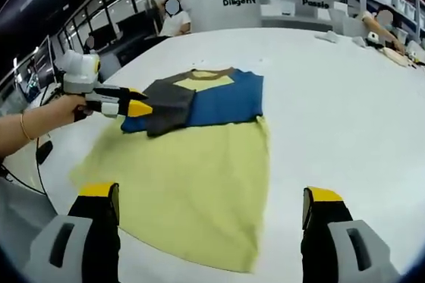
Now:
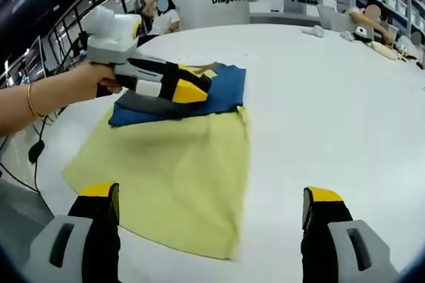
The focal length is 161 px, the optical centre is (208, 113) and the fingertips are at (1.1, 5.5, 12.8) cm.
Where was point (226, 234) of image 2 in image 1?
[244, 247]
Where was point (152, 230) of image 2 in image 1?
[164, 241]
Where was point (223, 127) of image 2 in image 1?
[242, 137]
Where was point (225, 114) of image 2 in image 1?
[244, 124]
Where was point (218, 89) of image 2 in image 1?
[236, 97]
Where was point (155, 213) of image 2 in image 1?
[168, 224]
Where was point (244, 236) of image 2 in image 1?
[264, 248]
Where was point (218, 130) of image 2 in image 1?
[236, 140]
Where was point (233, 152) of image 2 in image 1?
[253, 164]
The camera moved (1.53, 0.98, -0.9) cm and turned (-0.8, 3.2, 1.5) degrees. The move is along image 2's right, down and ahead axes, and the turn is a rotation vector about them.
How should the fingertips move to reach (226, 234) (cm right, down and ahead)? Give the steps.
Same point in image 1: (244, 247)
Lens distortion: too large to triangulate
Depth by eye: about 13.9 cm
Right of the camera: about 2.0 cm
Down from the camera: about 13.3 cm
From the fingertips = (right, down, depth) - fingertips = (2.0, 13.3, 13.9) - (1.1, 5.5, 12.8) = (0.9, 7.8, 1.1) cm
Between the fingers? no
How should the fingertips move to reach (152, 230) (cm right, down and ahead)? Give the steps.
Same point in image 1: (164, 241)
Lens distortion: too large to triangulate
Depth by eye: about 15.1 cm
Right of the camera: about -7.0 cm
Down from the camera: about 14.4 cm
From the fingertips = (right, down, depth) - fingertips = (-7.0, 14.4, 15.1) - (1.1, 5.5, 12.8) = (-8.1, 8.9, 2.3) cm
Between the fingers? no
